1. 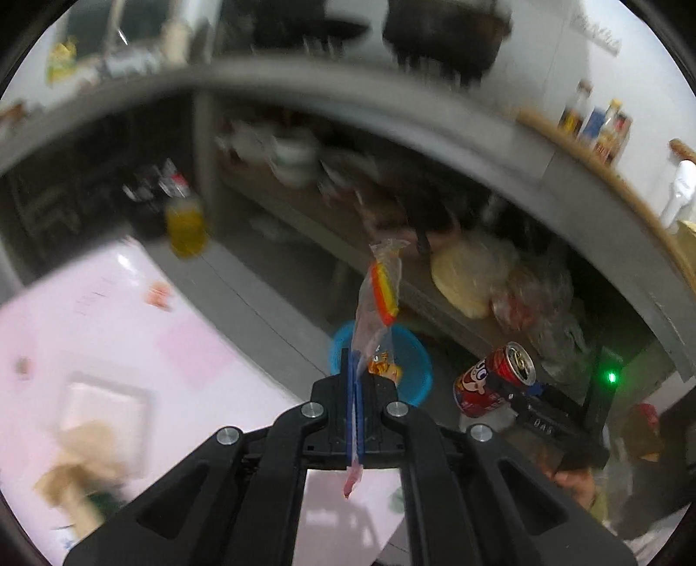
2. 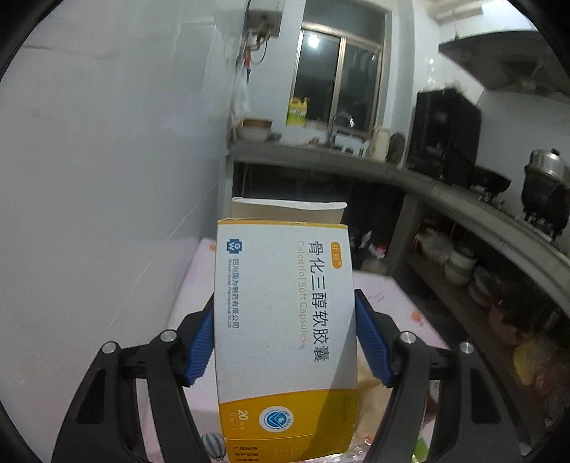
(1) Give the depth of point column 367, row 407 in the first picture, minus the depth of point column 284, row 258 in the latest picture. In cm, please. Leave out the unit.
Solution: -2.1
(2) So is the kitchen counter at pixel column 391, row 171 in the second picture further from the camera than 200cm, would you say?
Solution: no
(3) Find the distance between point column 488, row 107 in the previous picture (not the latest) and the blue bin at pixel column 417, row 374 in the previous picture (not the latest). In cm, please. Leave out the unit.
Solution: 62.3
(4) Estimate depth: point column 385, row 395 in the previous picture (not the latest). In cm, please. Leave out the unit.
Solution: 9.2
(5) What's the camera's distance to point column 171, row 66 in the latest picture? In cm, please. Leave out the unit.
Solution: 25.8
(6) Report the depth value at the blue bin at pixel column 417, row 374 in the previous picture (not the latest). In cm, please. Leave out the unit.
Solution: 67.2
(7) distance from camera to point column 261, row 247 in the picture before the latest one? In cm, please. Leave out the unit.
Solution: 113.8
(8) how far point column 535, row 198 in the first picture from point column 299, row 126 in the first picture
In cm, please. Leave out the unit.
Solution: 99.7
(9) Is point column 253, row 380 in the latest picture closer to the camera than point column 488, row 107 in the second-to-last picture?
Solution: yes
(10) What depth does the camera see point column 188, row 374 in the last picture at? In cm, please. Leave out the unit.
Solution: 6.2
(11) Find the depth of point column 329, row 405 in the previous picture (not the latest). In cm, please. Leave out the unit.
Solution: 8.8
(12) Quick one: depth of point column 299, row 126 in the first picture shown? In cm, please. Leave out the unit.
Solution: 96.6
